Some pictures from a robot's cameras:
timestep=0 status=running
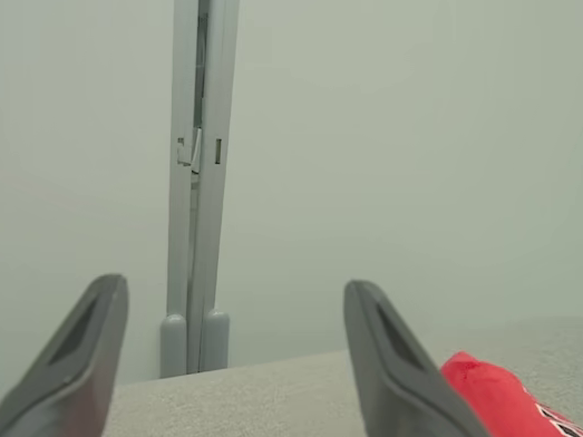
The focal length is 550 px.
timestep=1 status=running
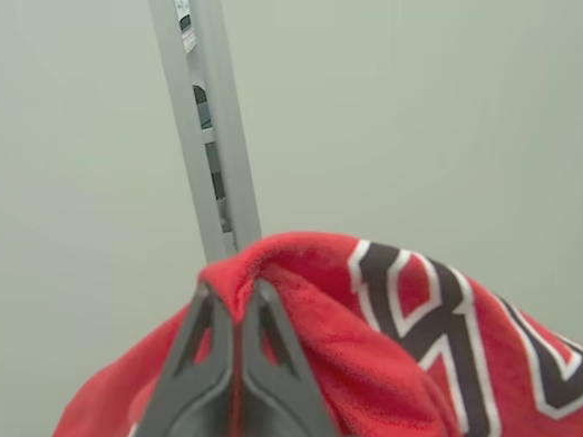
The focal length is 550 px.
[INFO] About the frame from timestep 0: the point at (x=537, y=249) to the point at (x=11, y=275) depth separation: 442 mm
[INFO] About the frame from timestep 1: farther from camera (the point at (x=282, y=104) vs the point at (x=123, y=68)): the point at (x=282, y=104)
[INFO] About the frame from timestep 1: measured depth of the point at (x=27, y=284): 588 mm
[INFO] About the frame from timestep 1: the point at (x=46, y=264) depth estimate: 596 mm
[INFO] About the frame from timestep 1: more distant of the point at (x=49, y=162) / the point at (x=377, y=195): the point at (x=377, y=195)
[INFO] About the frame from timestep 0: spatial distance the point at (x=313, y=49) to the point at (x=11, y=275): 500 mm
